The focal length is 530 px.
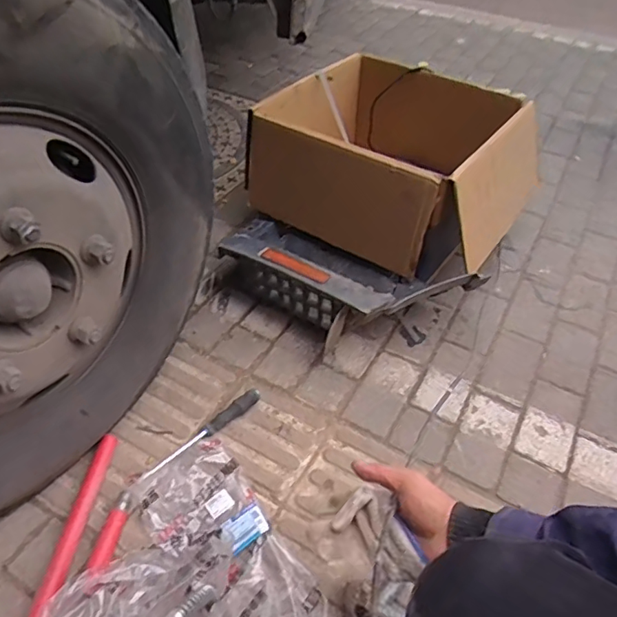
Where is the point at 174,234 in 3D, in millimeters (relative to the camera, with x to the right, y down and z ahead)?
(-218, -121, 871)

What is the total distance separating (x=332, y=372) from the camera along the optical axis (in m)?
1.068

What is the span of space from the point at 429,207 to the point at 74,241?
0.663 meters

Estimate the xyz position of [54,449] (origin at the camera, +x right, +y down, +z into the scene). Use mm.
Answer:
(-388, 214, 814)

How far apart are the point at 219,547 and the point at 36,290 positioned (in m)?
0.456

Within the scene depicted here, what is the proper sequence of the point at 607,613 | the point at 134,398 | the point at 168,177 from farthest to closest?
the point at 134,398
the point at 168,177
the point at 607,613

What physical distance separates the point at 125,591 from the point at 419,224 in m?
0.806

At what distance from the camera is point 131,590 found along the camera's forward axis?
71.7 cm

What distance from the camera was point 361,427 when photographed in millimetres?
981

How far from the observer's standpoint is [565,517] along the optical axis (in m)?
0.505

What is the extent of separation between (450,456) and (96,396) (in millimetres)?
605

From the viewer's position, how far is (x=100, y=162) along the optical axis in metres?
0.712

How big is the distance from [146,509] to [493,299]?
32.97 inches

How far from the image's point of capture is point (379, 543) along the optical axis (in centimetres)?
60.0

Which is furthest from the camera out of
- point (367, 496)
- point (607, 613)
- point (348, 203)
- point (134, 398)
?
point (348, 203)

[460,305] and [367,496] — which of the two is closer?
[367,496]

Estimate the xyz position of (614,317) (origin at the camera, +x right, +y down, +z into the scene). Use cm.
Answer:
(69.1, 1.9, 120.7)

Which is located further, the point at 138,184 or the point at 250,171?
the point at 250,171

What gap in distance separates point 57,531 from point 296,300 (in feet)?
1.921

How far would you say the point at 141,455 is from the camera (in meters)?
0.923

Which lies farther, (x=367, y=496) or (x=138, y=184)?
(x=138, y=184)

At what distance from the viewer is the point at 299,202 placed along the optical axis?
1254 mm

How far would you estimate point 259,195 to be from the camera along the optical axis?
1.308m
